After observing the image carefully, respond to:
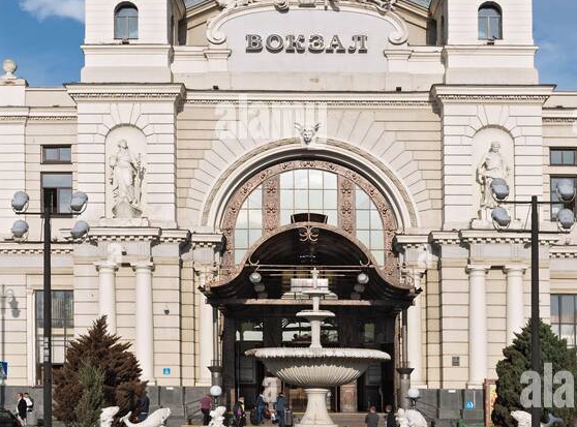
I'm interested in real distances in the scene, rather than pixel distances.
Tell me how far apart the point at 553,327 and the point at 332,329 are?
10.7 m

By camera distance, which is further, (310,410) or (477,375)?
(477,375)

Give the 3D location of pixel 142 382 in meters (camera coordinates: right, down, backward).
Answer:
(-4.76, 5.47, -37.69)

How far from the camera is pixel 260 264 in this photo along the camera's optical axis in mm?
43590

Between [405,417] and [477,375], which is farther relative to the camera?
[477,375]

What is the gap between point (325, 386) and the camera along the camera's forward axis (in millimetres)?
28287

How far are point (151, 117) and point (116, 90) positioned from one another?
5.55 feet

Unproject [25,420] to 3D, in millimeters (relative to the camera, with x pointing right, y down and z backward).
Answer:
(-10081, 7908, -44364)

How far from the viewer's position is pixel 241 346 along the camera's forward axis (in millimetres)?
45485

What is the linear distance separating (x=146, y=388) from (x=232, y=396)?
4621 millimetres

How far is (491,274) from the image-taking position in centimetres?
4371

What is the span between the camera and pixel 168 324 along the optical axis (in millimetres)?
43245

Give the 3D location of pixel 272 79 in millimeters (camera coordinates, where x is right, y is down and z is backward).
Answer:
(-630, -5267, -45018)

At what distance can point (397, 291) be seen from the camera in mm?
41949

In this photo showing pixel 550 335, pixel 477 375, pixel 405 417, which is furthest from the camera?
pixel 477 375

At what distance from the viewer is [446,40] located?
4619 centimetres

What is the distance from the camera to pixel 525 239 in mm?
43457

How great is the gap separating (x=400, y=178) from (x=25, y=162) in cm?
1556

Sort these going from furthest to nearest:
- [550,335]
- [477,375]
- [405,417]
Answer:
1. [477,375]
2. [550,335]
3. [405,417]

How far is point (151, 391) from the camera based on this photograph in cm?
4245

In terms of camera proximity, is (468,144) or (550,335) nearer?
(550,335)

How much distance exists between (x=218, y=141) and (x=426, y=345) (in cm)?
1131

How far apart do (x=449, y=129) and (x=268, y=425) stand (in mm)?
13711
